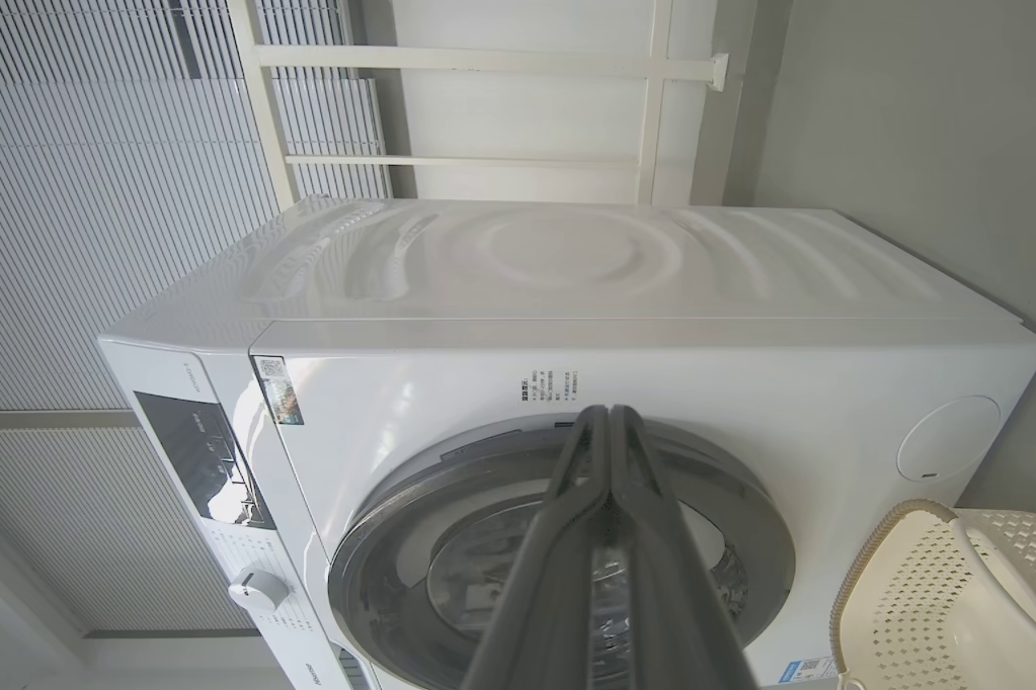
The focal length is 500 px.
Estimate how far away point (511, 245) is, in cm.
59.4
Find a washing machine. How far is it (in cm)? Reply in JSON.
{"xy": [365, 368], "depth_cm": 39.3}
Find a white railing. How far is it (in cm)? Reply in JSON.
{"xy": [652, 68], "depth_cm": 112.5}
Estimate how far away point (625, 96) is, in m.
1.214
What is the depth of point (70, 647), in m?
1.945
